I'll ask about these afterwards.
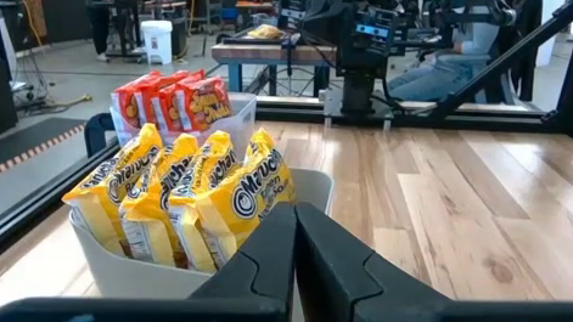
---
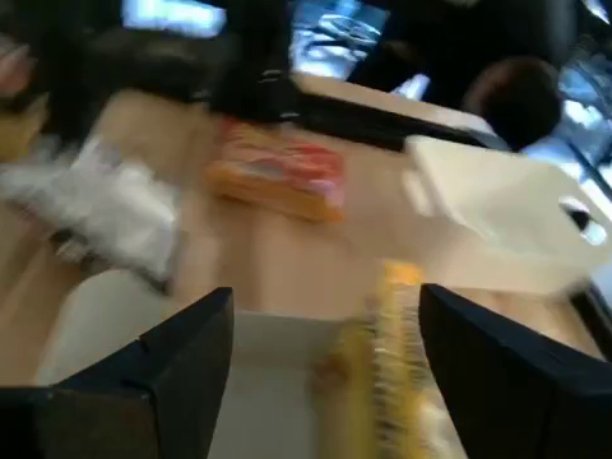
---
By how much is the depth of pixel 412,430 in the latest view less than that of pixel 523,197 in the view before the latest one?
340 mm.
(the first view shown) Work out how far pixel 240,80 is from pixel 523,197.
Approximately 1501 mm.
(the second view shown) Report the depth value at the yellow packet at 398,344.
Approximately 197 mm.
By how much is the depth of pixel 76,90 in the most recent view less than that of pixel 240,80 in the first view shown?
1602 mm.
